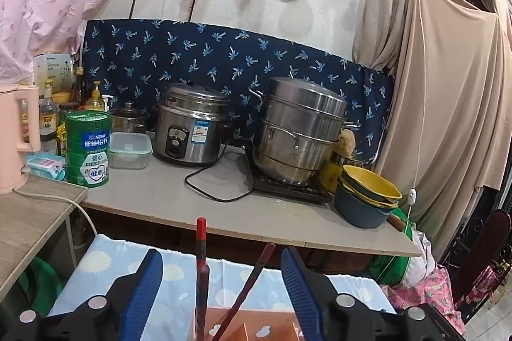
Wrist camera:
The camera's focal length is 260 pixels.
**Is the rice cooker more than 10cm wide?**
Yep.

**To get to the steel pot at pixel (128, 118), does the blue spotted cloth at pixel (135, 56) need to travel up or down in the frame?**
Down.

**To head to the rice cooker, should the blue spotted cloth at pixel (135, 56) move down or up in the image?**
Down.

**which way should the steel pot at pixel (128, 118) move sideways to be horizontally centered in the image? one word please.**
Right.

